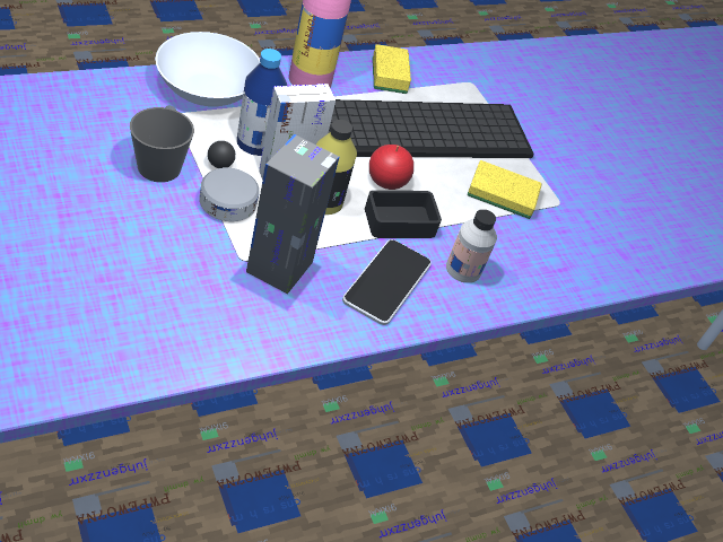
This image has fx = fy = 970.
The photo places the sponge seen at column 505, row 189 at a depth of 1.55 m.
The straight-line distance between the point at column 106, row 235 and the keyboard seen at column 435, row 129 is 0.58 m.
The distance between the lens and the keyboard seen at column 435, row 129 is 1.62 m.
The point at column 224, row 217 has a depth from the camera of 1.39 m.
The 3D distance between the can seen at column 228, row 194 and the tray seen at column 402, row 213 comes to 0.27 m.
